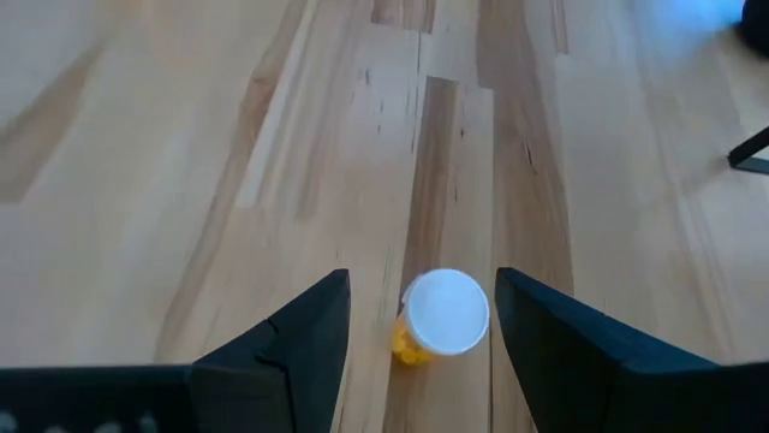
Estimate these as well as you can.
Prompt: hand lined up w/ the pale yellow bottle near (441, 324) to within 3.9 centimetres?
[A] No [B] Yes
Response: B

